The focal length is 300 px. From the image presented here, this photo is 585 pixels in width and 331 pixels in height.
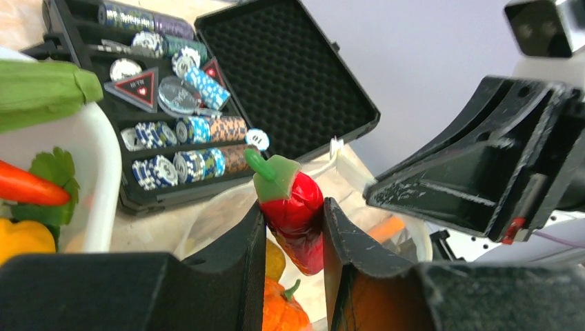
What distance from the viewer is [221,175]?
0.394 meters

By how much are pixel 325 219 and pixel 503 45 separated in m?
0.689

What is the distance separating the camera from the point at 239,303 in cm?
6.5

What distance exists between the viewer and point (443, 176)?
19.2 cm

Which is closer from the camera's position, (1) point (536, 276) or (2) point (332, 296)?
(1) point (536, 276)

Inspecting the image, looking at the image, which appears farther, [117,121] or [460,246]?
[460,246]

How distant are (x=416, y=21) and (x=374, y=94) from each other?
189 millimetres

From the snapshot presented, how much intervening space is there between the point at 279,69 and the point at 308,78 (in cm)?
5.6

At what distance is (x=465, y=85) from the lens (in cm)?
66.0

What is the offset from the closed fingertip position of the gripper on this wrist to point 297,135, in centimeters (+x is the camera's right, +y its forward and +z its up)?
(0.1, 35.2, 7.0)

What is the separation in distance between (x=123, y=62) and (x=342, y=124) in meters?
0.333

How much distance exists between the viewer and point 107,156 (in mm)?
216

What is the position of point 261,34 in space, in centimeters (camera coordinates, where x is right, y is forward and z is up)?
(-6.8, 55.8, 24.6)

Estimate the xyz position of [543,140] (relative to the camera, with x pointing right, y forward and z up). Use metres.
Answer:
(0.142, 0.170, 0.015)

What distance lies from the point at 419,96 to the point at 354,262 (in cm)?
73.2

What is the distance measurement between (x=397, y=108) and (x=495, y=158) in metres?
0.599

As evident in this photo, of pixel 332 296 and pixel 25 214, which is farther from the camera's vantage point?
pixel 25 214

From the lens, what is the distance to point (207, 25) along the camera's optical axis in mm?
555

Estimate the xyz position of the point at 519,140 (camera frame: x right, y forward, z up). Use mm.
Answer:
(131, 175, 15)

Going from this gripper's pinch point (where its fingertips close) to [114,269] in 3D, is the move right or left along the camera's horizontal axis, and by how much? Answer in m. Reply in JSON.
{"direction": "left", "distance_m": 0.021}

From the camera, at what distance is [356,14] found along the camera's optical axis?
2.400 ft

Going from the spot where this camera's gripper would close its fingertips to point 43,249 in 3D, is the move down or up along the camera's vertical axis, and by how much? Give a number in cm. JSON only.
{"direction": "down", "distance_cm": 4.8}

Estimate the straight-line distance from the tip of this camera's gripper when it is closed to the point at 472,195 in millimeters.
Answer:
121

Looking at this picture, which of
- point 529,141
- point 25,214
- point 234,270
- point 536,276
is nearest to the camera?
point 536,276

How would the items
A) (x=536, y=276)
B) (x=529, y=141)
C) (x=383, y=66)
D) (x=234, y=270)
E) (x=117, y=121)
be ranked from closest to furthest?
1. (x=536, y=276)
2. (x=234, y=270)
3. (x=529, y=141)
4. (x=117, y=121)
5. (x=383, y=66)

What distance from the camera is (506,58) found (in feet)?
1.988

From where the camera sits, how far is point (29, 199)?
234mm
